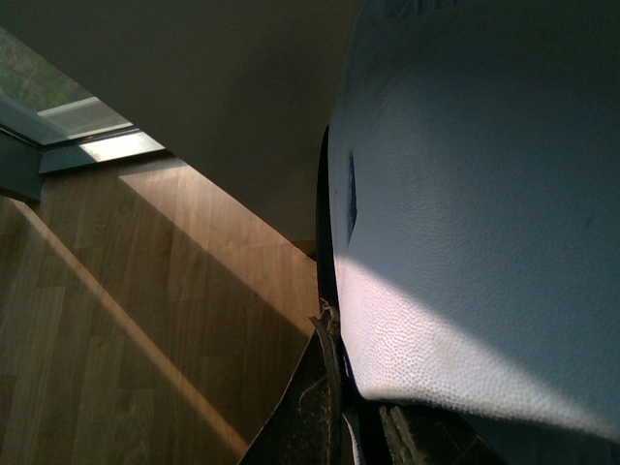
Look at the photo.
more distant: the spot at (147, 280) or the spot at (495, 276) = spot at (147, 280)
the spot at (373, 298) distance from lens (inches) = 3
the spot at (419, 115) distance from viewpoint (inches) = 3
